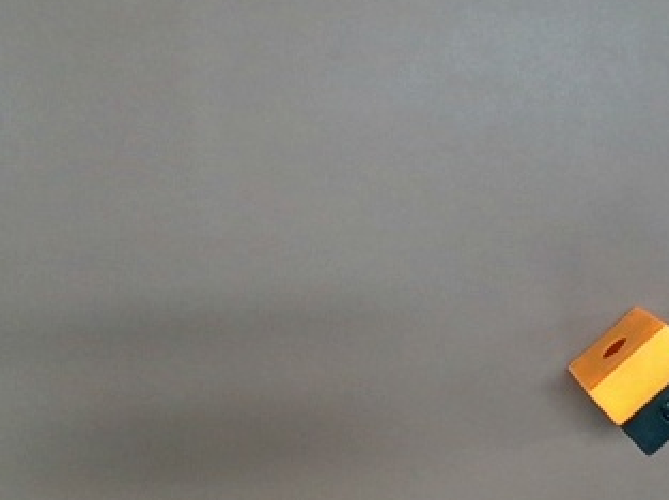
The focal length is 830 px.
Prompt: Which object lies further away from the lens, the point at (133, 180) or the orange block at pixel (633, 362)?
Response: point at (133, 180)

Prompt: I'm wondering how far the point at (392, 80) is from the point at (321, 110). In centimetres, please. Leave out the unit.
Response: 6

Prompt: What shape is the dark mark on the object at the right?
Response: a pointed oval

Prompt: Compute the depth of the point at (503, 481) in camera coordinates. In centimetres, please. Leave out the unit.
Response: 64

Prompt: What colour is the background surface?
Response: grey

Prompt: Could you tell me how far apart the point at (133, 180) and the orange block at pixel (633, 362) really are, in centimetres? Leave out the unit.
Response: 39

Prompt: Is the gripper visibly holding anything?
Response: no, nothing visible

